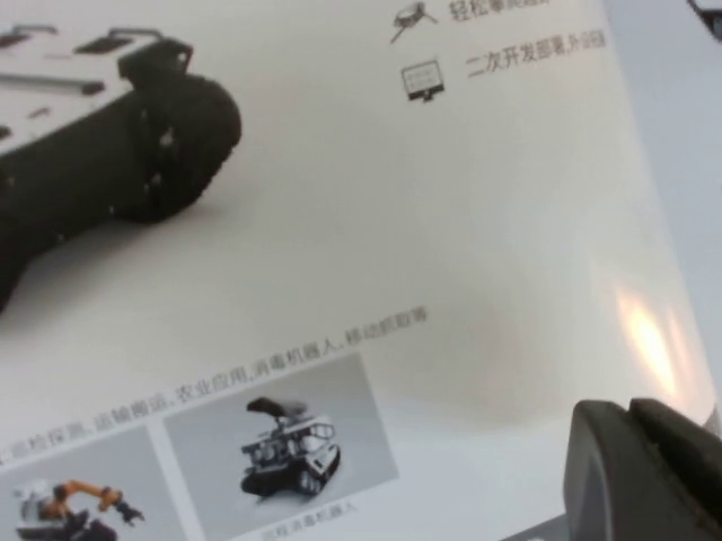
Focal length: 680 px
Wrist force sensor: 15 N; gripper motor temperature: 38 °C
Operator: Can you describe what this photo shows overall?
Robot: The photo is a tilted close-up of a glossy printed page with Chinese text and pictures of tracked robots. A large dark machine is printed at the upper left, with smaller pictures near the bottom. Light glares off the right side of the page, and a dark object sticks into view at the lower right corner.
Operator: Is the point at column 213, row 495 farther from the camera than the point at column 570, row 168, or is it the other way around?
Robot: The point at column 570, row 168
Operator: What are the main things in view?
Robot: A glossy printed page, robot pictures, Chinese text, small icons, and a dark object at the lower right
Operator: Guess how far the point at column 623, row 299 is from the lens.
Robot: About 15.3 cm
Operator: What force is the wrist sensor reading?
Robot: 15 N
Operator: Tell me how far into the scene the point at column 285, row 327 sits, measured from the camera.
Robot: About 13.1 cm
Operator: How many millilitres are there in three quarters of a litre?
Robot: 750 millilitres
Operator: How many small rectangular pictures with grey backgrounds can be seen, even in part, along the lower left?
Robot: Two
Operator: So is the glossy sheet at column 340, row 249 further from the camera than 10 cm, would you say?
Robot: Yes
